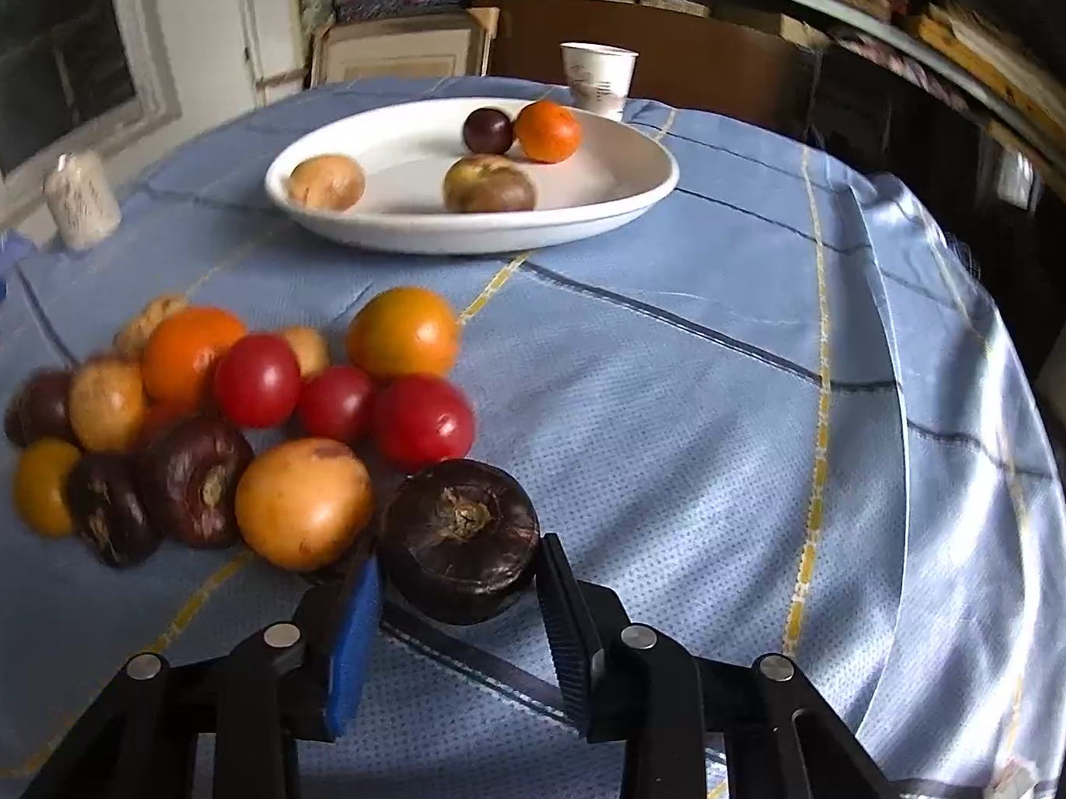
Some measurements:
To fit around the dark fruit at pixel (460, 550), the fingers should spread 3.7cm.
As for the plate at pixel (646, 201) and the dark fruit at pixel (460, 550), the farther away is the plate.
